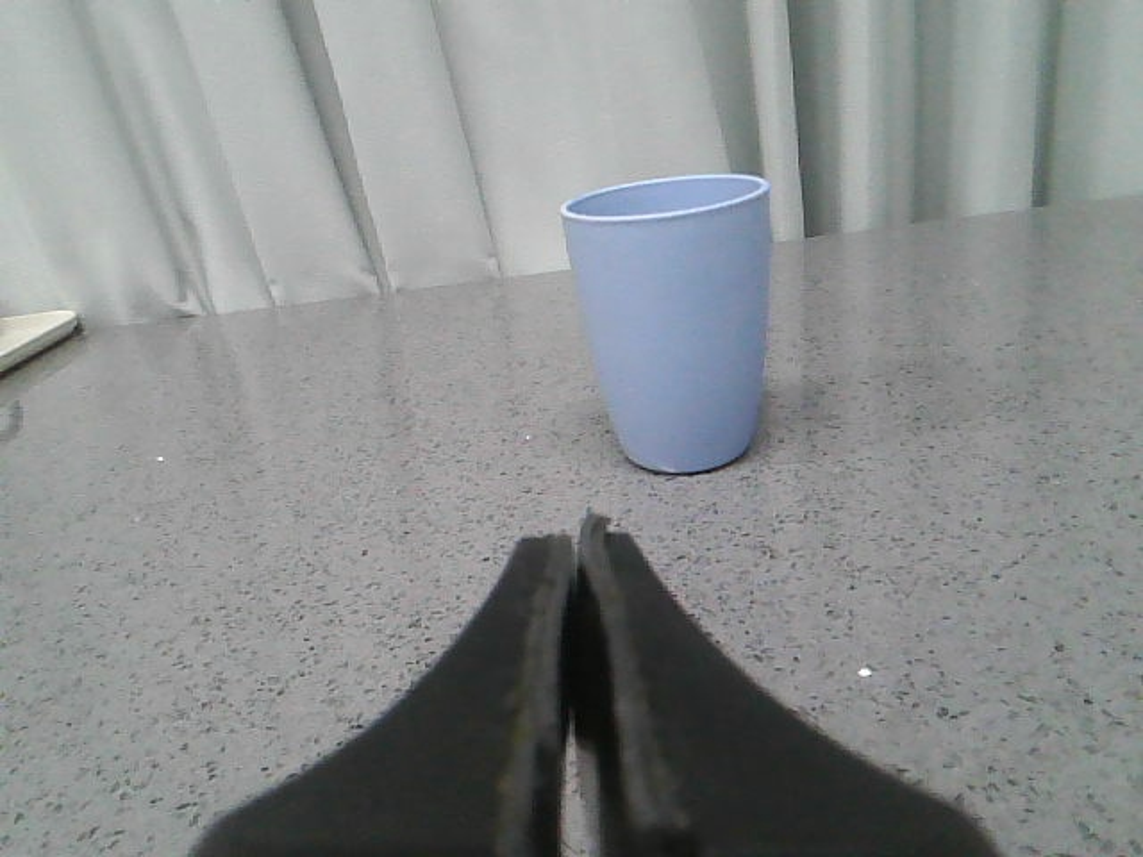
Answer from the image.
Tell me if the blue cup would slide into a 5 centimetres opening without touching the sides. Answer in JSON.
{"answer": false}
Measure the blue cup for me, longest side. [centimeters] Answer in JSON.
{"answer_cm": 12.1}
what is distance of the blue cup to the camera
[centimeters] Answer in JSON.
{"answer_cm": 29.7}
